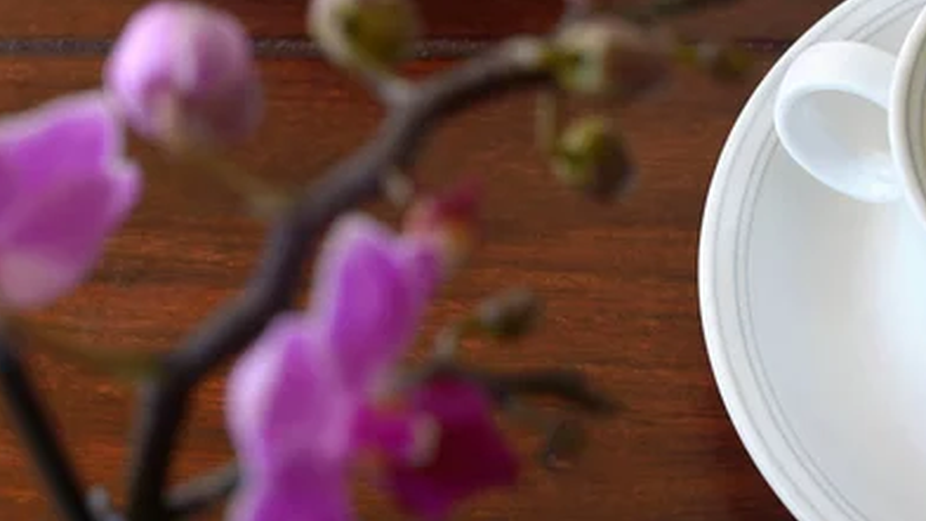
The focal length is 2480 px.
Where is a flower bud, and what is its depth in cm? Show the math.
Position in the image: (184, 76)
Edge pixels: (121, 34), (255, 123)
Size in the image = √((255 − 121)² + (123 − 34)²) = 161 px
Real size ≈ 1.6 cm
Depth = focal length × real size / size in the image = 2480 × 1.6 / 161 = 24.6 cm
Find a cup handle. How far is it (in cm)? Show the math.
Position in the image: (842, 119)
Edge pixels: (818, 45), (865, 199)
Size in the image = √((865 − 818)² + (199 − 45)²) = 161 px
Real size ≈ 2.7 cm
Depth = focal length × real size / size in the image = 2480 × 2.7 / 161 = 41.6 cm
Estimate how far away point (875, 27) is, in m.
0.471
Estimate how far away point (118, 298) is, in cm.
45.5
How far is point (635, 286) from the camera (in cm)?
45.5
